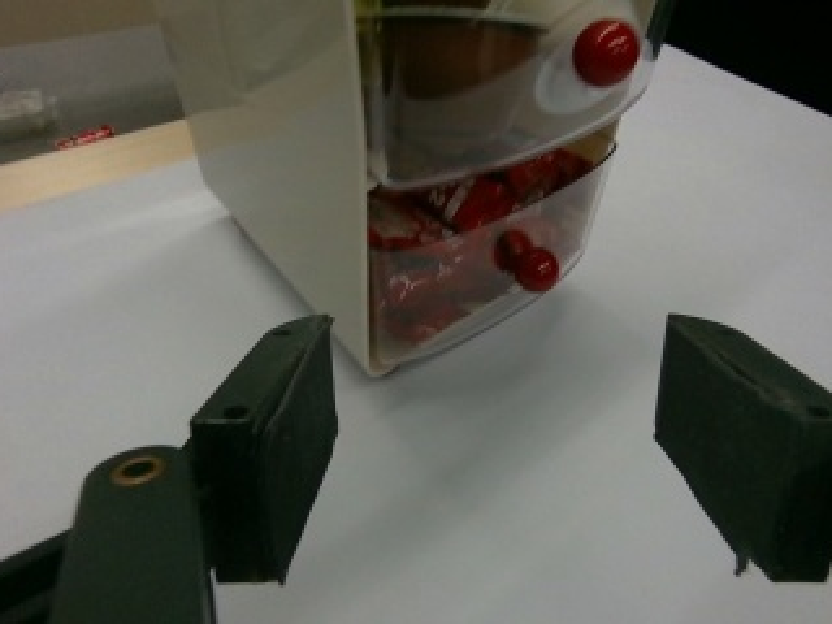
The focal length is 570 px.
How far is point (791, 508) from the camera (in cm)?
7.0
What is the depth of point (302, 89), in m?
0.16
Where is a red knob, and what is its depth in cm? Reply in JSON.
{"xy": [607, 53], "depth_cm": 15.0}
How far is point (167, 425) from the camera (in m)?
0.22
